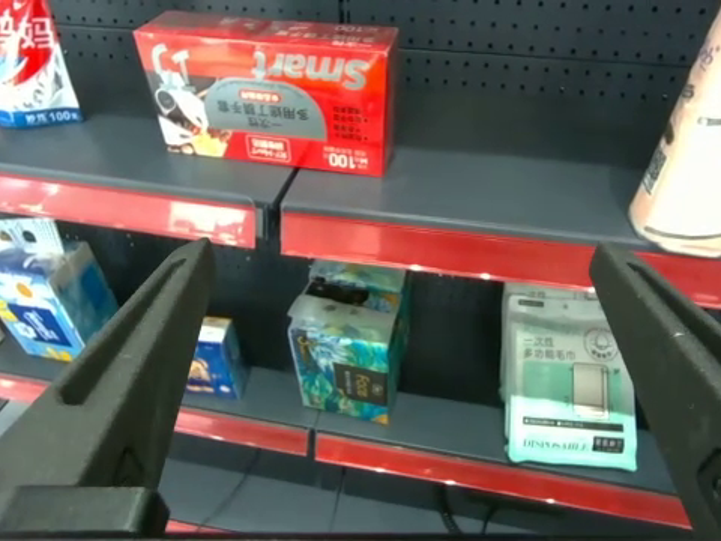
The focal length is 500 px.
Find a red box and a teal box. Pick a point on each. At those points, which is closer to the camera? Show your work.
Red box: pixel (271, 87), depth ≈ 44.6 cm
Teal box: pixel (47, 293), depth ≈ 65.7 cm
Comparison: 44.6 < 65.7
Closer: red box
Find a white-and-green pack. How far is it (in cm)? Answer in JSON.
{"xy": [568, 385], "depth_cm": 68.6}
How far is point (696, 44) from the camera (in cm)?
54.8
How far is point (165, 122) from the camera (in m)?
0.489
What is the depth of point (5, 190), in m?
0.485
